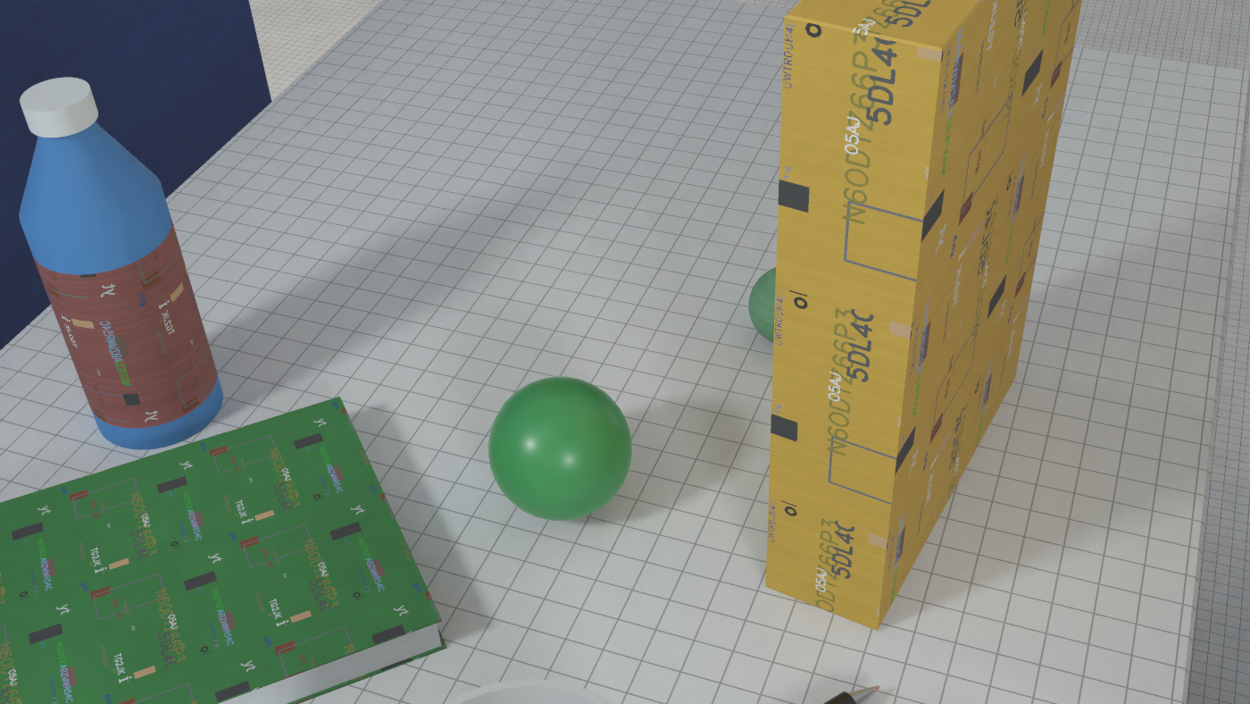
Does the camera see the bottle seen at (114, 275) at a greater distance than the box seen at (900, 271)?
Yes
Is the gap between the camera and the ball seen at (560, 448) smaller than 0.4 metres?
No
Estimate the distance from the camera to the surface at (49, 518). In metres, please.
0.663 metres
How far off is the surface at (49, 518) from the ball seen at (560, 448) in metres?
0.243 metres
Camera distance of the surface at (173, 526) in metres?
0.655 metres
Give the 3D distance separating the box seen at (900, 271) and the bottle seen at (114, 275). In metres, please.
0.367 metres
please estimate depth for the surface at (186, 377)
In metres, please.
0.711 metres
